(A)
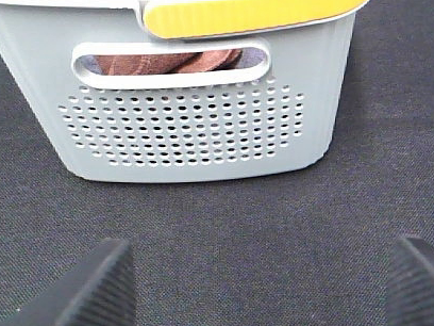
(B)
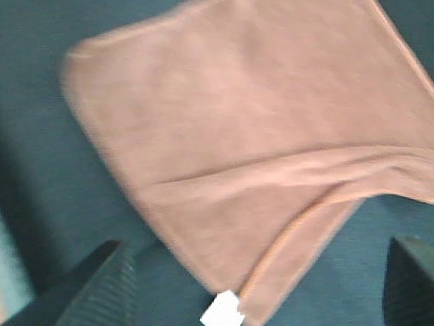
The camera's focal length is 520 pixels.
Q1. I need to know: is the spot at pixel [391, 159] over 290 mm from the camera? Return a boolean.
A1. true

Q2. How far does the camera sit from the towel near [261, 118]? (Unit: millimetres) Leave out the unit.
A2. 507

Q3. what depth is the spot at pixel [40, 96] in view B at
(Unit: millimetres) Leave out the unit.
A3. 496

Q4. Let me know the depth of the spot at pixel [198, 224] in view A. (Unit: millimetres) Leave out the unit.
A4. 412

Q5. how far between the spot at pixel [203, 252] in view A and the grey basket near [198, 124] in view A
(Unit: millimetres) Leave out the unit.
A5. 99

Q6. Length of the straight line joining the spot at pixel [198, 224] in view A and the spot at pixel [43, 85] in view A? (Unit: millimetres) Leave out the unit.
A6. 153

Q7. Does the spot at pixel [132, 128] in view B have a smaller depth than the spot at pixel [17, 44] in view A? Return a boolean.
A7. false

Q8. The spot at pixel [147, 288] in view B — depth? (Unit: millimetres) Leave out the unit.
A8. 466

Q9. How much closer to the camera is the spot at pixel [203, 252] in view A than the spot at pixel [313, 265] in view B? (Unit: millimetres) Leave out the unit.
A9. 85

